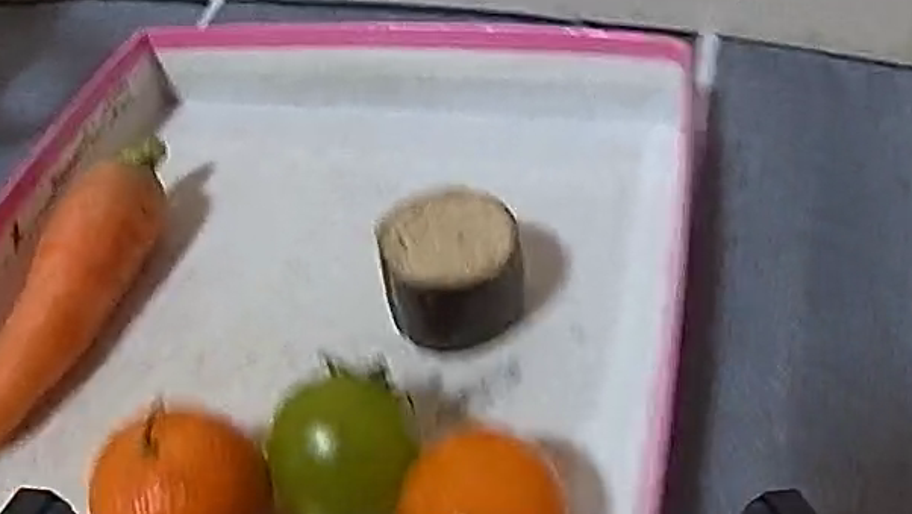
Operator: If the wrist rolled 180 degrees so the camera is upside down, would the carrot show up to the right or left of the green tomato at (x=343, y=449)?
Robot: right
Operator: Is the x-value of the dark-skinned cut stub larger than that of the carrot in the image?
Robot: yes
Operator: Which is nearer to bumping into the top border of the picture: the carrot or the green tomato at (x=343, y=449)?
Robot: the carrot
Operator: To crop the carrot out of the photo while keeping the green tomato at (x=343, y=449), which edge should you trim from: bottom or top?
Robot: top
